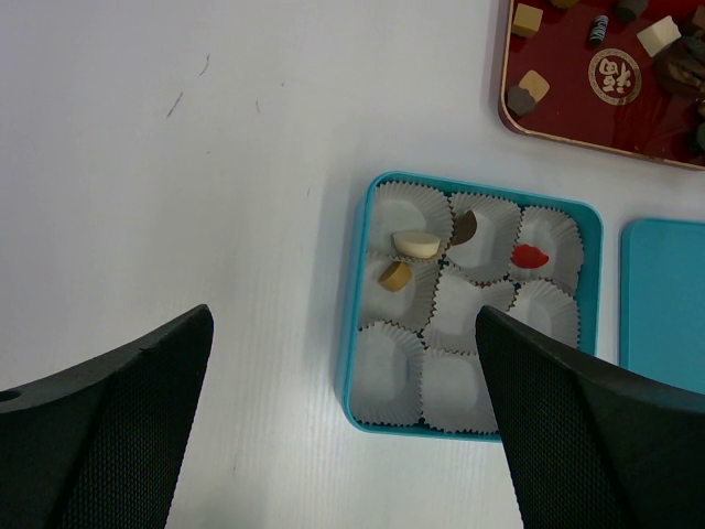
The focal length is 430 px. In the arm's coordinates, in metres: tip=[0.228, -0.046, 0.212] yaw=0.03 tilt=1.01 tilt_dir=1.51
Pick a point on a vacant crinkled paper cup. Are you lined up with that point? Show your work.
Vacant crinkled paper cup: at (386, 391)
Spot straight below the gripper: (310, 321)
Offset right in the picture ≈ 0.059 m
Offset up in the picture ≈ -0.055 m
Picture right, in the arm's axes = (cos(yaw), sin(yaw)) = (cos(0.03), sin(0.03)) = (1.000, 0.030)
Picture up, in the arm's axes = (-sin(yaw), cos(yaw)) = (-0.030, 1.000)
Move = offset right × picture right + offset up × picture up = 0.059 × (1.000, 0.030) + (-0.055) × (-0.030, 1.000) = (0.061, -0.053) m
New position = tip + move = (0.228, -0.046) + (0.061, -0.053) = (0.289, -0.099) m
Length of the move = √(0.061² + (-0.053)²) = 0.081 m
Lined up (within 0.02 m)? 0.081 ≥ 0.02, so no
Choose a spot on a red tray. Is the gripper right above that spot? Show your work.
Red tray: at (642, 121)
Spot straight below the gripper: (310, 321)
Offset right in the picture ≈ 0.306 m
Offset up in the picture ≈ 0.183 m
Picture right, in the arm's axes = (cos(yaw), sin(yaw)) = (cos(0.03), sin(0.03)) = (1.000, 0.030)
Picture up, in the arm's axes = (-sin(yaw), cos(yaw)) = (-0.030, 1.000)
Move = offset right × picture right + offset up × picture up = 0.306 × (1.000, 0.030) + 0.183 × (-0.030, 1.000) = (0.301, 0.192) m
New position = tip + move = (0.228, -0.046) + (0.301, 0.192) = (0.529, 0.146) m
Length of the move = √(0.301² + 0.192²) = 0.357 m
Lined up (within 0.02 m)? 0.357 ≥ 0.02, so no
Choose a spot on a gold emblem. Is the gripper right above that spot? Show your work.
Gold emblem: at (613, 72)
Spot straight below the gripper: (310, 321)
Offset right in the picture ≈ 0.278 m
Offset up in the picture ≈ 0.229 m
Picture right, in the arm's axes = (cos(yaw), sin(yaw)) = (cos(0.03), sin(0.03)) = (1.000, 0.030)
Picture up, in the arm's axes = (-sin(yaw), cos(yaw)) = (-0.030, 1.000)
Move = offset right × picture right + offset up × picture up = 0.278 × (1.000, 0.030) + 0.229 × (-0.030, 1.000) = (0.271, 0.237) m
New position = tip + move = (0.228, -0.046) + (0.271, 0.237) = (0.499, 0.191) m
Length of the move = √(0.271² + 0.237²) = 0.360 m
Lined up (within 0.02 m)? 0.360 ≥ 0.02, so no
